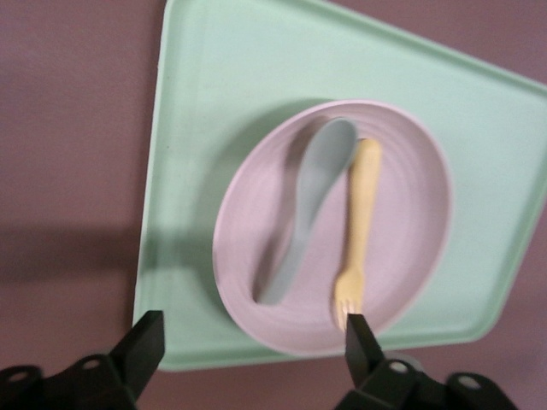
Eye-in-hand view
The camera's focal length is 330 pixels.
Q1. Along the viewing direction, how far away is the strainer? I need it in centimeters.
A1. The camera can't see the strainer from here.

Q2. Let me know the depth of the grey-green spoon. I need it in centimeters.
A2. Somewhere near 22.4 cm.

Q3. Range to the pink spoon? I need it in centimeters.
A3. I can't find the pink spoon in this picture.

